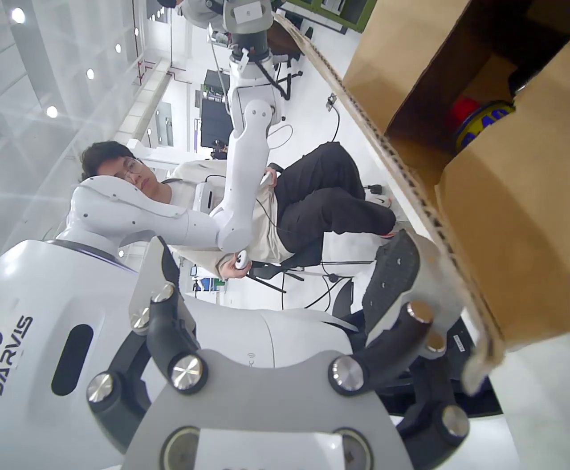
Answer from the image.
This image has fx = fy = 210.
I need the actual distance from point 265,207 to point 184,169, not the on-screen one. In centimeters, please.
39.0 cm
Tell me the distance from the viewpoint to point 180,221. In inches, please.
18.3 in
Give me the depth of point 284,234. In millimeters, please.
900 mm
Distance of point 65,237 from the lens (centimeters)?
32.2 cm
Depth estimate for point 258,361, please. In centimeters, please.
32.6 cm
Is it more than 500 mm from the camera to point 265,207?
Yes
